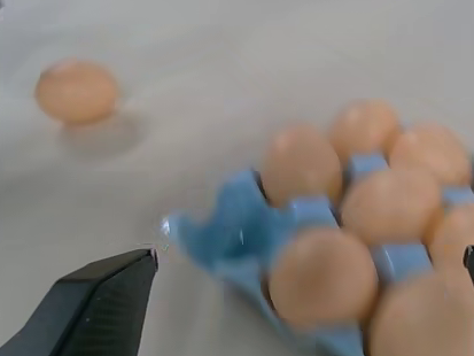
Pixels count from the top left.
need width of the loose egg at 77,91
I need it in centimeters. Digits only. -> 5.2
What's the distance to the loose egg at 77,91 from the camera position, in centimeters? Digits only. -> 28.9
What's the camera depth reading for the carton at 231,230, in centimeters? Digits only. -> 21.5
